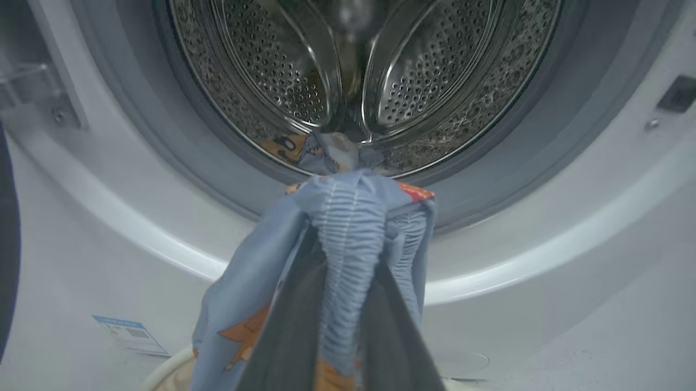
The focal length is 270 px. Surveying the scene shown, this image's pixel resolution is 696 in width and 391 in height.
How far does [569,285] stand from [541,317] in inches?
2.77

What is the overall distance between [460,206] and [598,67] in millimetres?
124

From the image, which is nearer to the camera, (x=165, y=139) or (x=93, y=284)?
(x=165, y=139)

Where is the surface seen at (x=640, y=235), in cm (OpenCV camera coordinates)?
(24.6, 3.7, 20.9)

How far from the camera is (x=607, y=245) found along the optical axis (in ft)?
0.714

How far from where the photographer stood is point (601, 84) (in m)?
0.152

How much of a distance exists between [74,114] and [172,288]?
0.183 metres

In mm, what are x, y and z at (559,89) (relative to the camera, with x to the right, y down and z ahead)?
(147, -69, 177)

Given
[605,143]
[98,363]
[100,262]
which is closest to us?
[605,143]

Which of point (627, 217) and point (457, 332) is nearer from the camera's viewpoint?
point (627, 217)

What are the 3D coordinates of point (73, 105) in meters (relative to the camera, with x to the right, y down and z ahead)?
(-0.175, -0.055, 0.167)

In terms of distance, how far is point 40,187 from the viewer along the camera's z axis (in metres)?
0.191

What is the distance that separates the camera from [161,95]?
0.176 m

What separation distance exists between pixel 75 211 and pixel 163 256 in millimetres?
74

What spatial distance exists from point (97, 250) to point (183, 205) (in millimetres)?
102

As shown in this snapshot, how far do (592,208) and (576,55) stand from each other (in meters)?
0.124

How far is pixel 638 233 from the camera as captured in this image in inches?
8.17

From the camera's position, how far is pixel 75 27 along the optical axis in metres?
0.138

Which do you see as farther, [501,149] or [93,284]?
[93,284]

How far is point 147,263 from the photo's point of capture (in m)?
0.249

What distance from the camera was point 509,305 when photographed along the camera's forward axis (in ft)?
0.921

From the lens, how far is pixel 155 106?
0.174m

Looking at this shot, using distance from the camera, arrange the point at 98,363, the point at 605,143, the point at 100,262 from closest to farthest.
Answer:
the point at 605,143, the point at 100,262, the point at 98,363
